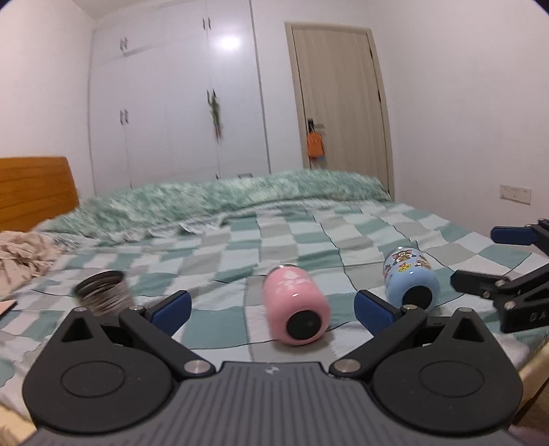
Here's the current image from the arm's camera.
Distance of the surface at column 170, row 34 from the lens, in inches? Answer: around 71.2 inches
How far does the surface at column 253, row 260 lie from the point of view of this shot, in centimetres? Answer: around 61.9 centimetres
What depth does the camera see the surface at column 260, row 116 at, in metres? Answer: around 2.123 metres
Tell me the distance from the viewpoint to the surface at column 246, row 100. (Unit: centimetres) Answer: around 207.5 centimetres
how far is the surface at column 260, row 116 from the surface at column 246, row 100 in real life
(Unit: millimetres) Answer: around 195 millimetres
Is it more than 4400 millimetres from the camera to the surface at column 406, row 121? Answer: no
